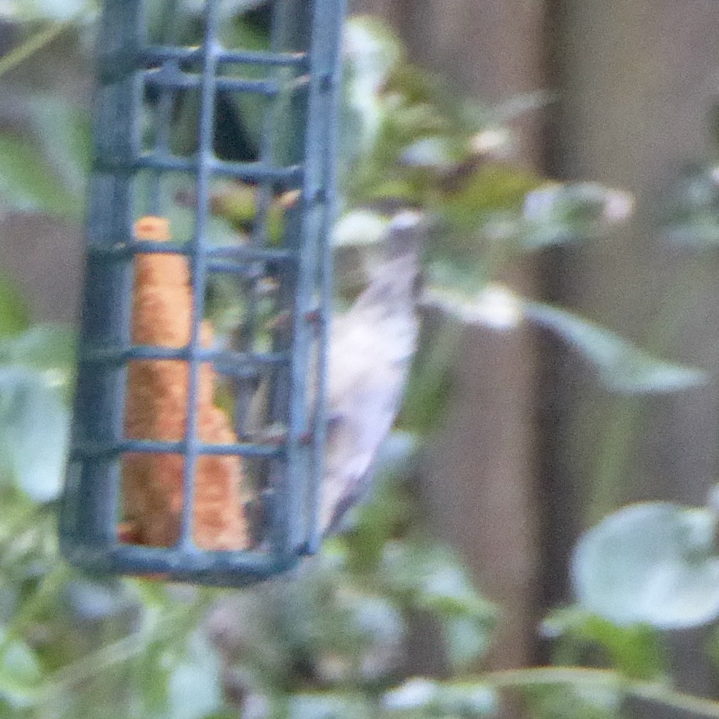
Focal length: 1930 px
Q: Is it the case that the green leaf at (615, 355) is closer to the camera than the orange suet block?
A: no
Q: Is pixel (129, 96) farther from the camera than pixel (523, 375)?
A: no
Q: What's the additional depth of pixel (656, 333) compared with pixel (44, 341)?
A: about 20.9 centimeters
Q: So how far is the green leaf at (615, 355) from the orange suet block at (170, 416)?
A: about 25.8 centimeters
